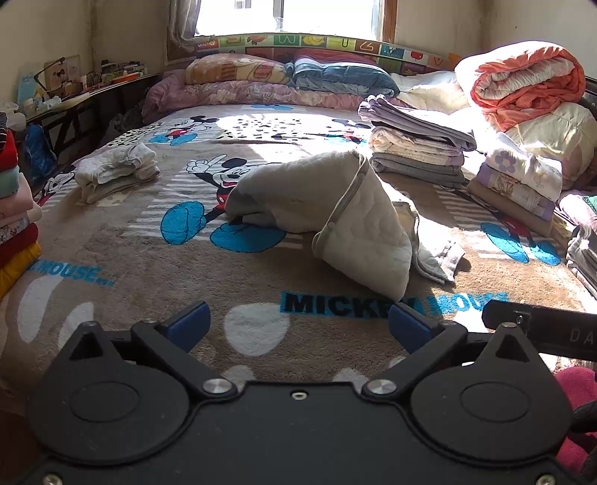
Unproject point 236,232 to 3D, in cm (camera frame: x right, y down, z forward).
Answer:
(-9.5, -1.2, 41.6)

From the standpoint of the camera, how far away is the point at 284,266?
365mm

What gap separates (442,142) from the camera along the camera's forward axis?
569mm

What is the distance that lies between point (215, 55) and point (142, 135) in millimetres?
821

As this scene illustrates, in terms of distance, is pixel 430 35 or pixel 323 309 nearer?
pixel 323 309

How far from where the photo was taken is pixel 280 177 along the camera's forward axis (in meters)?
0.39

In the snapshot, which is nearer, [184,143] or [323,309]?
[323,309]

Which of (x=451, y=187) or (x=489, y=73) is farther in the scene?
(x=489, y=73)

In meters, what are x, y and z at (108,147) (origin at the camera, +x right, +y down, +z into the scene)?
(-0.695, -0.338, 0.795)

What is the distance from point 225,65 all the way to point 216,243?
1303 mm

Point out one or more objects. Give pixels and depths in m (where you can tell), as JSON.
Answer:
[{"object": "cartoon blanket", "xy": [131, 269], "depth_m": 0.339}, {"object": "cream quilted garment", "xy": [328, 209]}]

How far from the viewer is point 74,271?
12.56 inches

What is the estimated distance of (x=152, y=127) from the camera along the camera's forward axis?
986 millimetres

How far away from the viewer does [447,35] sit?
4.372 ft

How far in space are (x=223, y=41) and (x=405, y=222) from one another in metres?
1.72

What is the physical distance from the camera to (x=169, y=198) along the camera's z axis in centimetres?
49.7

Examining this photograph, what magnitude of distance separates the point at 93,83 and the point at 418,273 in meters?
2.11

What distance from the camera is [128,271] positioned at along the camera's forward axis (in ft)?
1.09
